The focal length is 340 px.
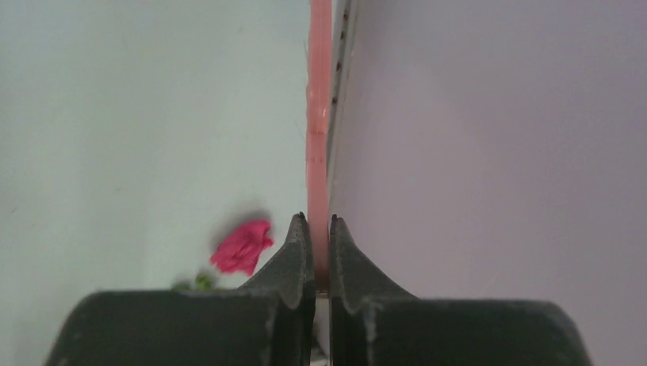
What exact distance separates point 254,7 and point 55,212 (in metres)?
0.270

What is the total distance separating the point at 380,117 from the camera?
1.251 feet

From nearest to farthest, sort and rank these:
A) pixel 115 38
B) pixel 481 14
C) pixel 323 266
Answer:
pixel 323 266 < pixel 481 14 < pixel 115 38

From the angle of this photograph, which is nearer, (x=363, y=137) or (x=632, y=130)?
(x=632, y=130)

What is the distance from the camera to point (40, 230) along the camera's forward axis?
0.999 feet

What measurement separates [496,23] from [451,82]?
56mm

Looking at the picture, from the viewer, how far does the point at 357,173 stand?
16.35 inches

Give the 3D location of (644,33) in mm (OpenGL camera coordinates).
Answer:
(193, 90, -202)

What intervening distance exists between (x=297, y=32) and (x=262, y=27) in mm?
39

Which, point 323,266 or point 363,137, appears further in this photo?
point 363,137

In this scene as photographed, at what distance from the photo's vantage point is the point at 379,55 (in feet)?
1.249

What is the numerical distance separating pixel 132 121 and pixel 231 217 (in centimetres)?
13.7

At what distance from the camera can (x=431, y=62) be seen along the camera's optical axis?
0.320 m

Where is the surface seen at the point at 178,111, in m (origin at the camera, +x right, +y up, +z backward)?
(-0.142, 0.070, -0.334)

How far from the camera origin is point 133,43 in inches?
12.04

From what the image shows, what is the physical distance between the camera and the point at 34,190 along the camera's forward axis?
29.6cm

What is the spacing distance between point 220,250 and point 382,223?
0.588 ft

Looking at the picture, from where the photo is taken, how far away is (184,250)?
36.6 cm

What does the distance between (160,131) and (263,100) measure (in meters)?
0.108

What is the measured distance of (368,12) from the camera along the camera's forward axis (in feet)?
1.287

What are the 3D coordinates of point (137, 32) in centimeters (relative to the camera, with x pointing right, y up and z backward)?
(-16.7, 13.5, -30.5)

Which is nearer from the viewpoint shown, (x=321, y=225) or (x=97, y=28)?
(x=321, y=225)

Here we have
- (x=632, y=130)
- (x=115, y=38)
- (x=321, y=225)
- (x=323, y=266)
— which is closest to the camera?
(x=323, y=266)
